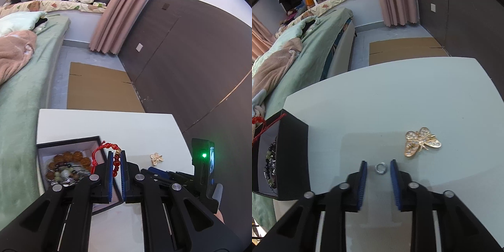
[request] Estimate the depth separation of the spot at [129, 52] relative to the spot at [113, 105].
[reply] 341 millimetres
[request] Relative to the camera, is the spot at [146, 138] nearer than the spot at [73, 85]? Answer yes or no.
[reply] yes
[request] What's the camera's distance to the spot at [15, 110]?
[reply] 183 millimetres
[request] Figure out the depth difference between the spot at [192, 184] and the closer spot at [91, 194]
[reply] 75 millimetres
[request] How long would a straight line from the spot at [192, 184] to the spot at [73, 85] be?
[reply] 1029 millimetres
